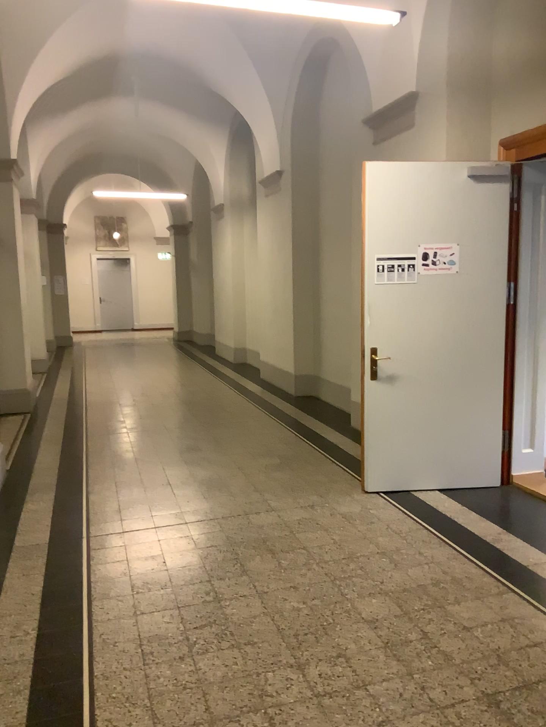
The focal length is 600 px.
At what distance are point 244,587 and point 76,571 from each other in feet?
3.08

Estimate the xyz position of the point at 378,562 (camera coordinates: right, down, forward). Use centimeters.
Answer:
(58, 114, 331)

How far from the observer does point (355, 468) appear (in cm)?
489

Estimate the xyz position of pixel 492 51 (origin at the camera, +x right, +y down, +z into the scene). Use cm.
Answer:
(159, -220, 436)

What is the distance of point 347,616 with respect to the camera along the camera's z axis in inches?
110

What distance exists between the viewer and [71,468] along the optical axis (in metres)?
4.97

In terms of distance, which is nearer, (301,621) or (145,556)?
(301,621)

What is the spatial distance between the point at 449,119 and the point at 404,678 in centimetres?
387

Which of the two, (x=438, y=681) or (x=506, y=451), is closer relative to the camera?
(x=438, y=681)

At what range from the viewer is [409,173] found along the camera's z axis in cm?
417

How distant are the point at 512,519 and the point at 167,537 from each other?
85.3 inches

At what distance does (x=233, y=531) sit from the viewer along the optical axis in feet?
12.4

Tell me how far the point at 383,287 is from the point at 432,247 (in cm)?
44

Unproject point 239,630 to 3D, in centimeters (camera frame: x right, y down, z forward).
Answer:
(-15, 123, 270)

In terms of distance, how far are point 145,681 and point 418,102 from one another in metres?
4.45

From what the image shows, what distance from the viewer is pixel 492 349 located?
173 inches

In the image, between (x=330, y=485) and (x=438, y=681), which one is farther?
(x=330, y=485)

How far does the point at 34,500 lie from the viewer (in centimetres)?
430

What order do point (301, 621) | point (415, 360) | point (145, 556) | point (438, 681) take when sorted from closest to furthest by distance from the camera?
point (438, 681) → point (301, 621) → point (145, 556) → point (415, 360)

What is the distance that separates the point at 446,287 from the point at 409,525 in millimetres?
1676

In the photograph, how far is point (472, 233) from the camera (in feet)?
14.0

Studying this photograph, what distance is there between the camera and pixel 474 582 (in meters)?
3.07

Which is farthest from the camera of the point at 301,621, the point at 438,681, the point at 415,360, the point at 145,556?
the point at 415,360
